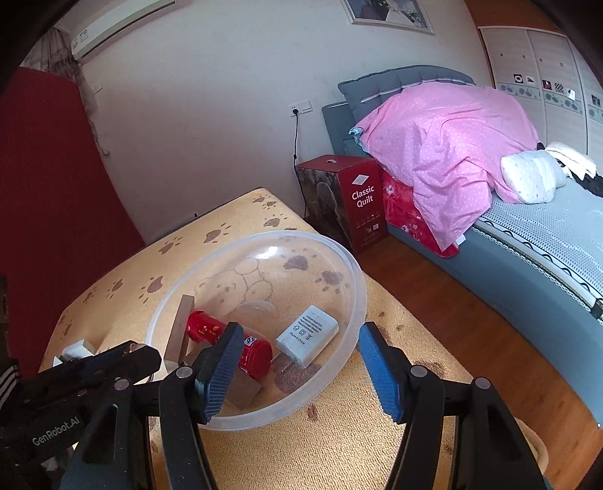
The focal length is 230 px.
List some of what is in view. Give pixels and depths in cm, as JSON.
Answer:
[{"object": "red box", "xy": [354, 204], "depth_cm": 121.6}]

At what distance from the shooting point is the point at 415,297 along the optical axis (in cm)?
100.2

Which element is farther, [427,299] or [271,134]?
[271,134]

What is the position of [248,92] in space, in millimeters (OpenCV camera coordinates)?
(-361, -1148, 1193)

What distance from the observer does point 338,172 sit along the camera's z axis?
3.641ft

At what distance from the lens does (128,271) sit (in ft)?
1.391

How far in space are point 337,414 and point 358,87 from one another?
66.47 inches

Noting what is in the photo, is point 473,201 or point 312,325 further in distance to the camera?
point 473,201

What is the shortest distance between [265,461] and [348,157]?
1.483 m

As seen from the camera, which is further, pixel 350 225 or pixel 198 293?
pixel 350 225

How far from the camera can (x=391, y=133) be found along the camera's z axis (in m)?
1.021

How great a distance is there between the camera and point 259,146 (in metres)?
1.411

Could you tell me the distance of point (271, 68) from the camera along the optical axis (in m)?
1.144

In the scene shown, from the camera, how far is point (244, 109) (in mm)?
1248

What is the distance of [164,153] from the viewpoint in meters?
1.198

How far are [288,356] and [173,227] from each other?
1.621 metres

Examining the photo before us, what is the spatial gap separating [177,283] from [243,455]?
21.0cm

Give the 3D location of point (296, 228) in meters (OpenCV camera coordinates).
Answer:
(-0.010, -0.056, 0.346)
